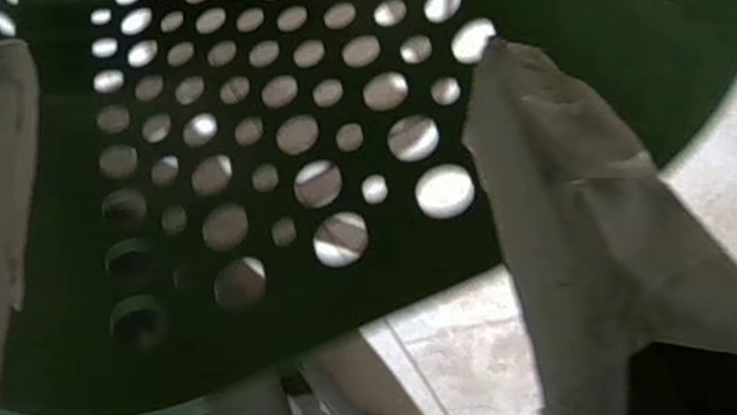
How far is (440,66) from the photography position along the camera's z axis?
355 millimetres

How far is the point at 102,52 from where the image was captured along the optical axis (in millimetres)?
431

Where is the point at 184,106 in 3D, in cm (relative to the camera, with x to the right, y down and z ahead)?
(-8.2, -4.5, 38.8)

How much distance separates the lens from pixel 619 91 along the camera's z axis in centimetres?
30.1

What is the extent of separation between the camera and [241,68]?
0.396 m

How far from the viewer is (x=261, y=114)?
37.2 cm

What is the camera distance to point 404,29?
37.9 cm

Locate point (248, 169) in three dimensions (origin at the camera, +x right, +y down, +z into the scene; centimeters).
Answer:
(-4.9, -1.5, 35.1)

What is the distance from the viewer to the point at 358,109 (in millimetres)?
358

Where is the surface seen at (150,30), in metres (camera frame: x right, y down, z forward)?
(-0.111, -0.090, 0.434)

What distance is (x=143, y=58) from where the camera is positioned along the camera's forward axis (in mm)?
420

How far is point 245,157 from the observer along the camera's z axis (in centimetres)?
35.6
